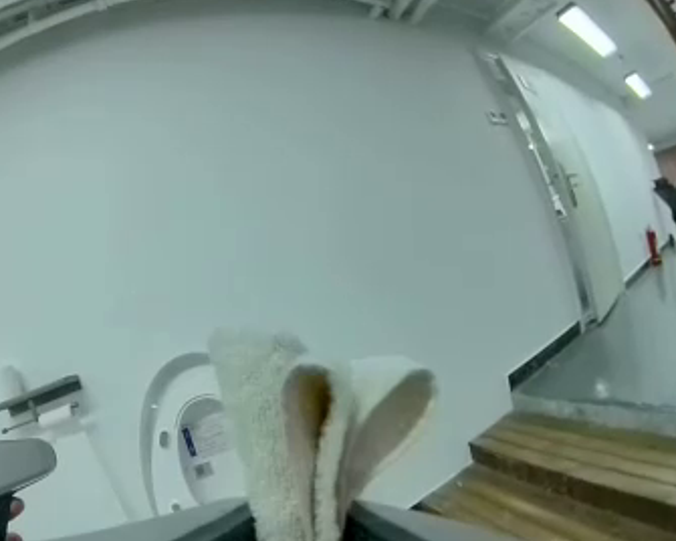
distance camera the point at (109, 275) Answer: Maybe 82.3 cm.
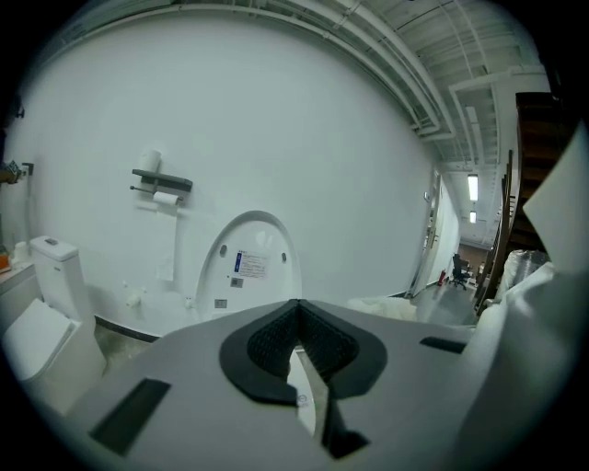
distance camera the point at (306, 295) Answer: Maybe 92.1 cm.
